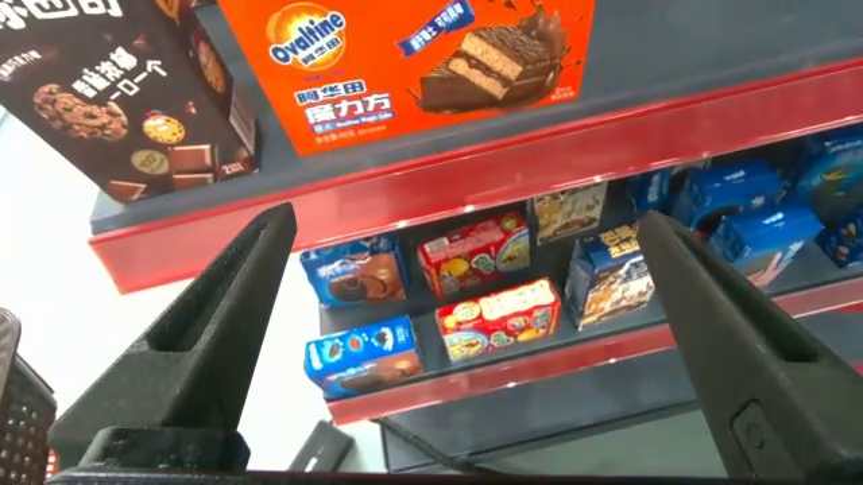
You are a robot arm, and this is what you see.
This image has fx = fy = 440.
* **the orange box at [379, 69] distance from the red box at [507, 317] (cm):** 38.9
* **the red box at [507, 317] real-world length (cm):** 15.3
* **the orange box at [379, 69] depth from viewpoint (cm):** 22.6
